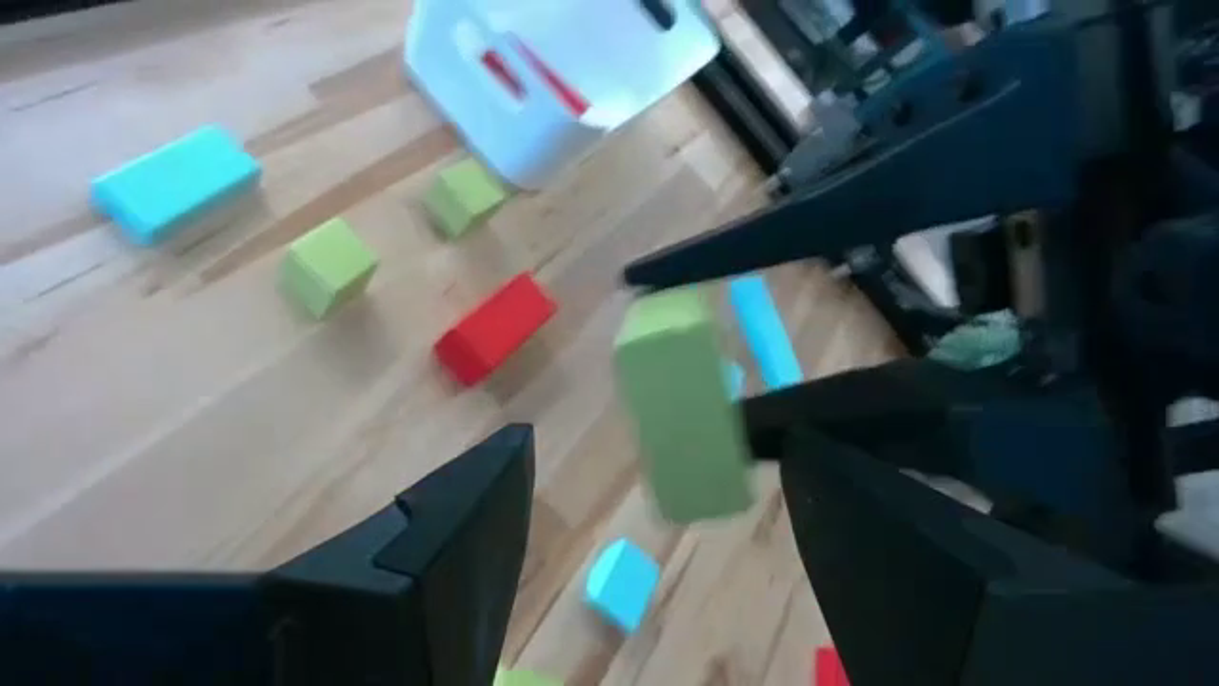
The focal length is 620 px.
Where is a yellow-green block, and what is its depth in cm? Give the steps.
Position in the image: (467, 193)
Edges: (434, 220), (488, 172)
Size in the image = √((488 - 434)² + (220 - 172)²) = 72 px
Real size ≈ 4.1 cm
Distance from the camera = focal length · real size / size in the image = 620 · 4.1 / 72 = 35.3 cm
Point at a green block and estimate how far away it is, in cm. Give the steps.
Position in the image: (671, 361)
Edges: (635, 419), (727, 394)
Size in the image = √((727 - 635)² + (419 - 394)²) = 95 px
Real size ≈ 1.6 cm
Distance from the camera = focal length · real size / size in the image = 620 · 1.6 / 95 = 10.4 cm
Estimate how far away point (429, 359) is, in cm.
31.4
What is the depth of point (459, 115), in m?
0.373
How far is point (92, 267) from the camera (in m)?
0.246
